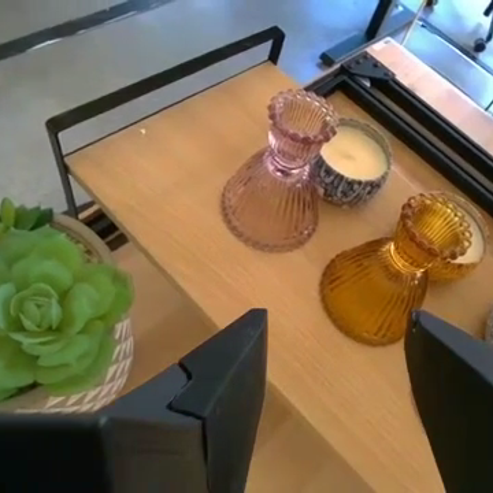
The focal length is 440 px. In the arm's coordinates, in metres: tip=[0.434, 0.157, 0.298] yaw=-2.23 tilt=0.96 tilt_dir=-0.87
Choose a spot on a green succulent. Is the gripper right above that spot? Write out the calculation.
Green succulent: pixel (36, 301)
Going straight down, the gripper lands at: (232, 441)
Error right in the image ≈ -0.112 m
Error up in the image ≈ 0.063 m
Image right, in the arm's axes = (cos(yaw), sin(yaw)) = (cos(-2.23), sin(-2.23)) = (-0.612, -0.790)
Image up, in the arm's axes = (-sin(yaw), cos(yaw)) = (0.790, -0.612)
Move = error right · image right + error up · image up = -0.112 · (-0.612, -0.790) + 0.063 · (0.790, -0.612) = (0.118, 0.050) m
Target = tip + move = (0.434, 0.157) + (0.118, 0.050) = (0.552, 0.207) m
Length of the move = √(0.118² + 0.050²) = 0.128 m
Lined up (within 0.02 m)? 0.128 ≥ 0.02, so no
